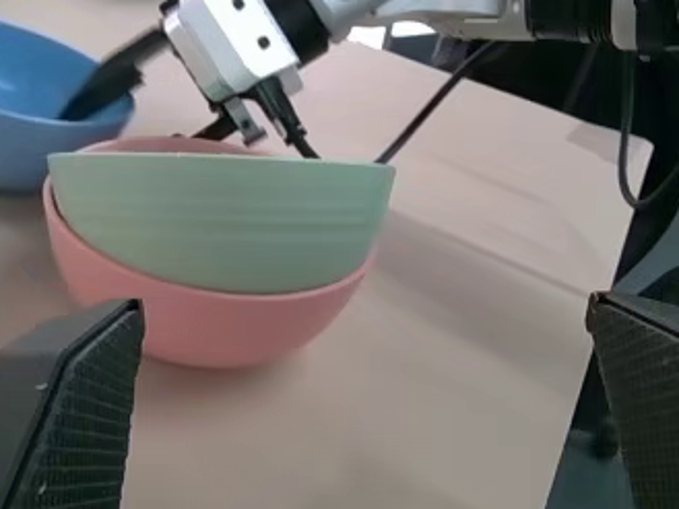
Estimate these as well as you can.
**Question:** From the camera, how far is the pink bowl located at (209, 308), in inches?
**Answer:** 11.1 inches.

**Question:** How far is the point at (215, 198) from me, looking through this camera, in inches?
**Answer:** Its depth is about 10.6 inches.

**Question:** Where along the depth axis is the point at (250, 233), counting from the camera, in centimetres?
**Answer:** 27.5 centimetres.

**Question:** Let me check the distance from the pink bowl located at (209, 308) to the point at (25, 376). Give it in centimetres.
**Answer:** Close to 20.8 centimetres.

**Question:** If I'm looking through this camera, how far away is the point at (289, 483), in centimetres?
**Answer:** That's 28.4 centimetres.

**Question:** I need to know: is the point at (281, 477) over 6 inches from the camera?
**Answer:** Yes

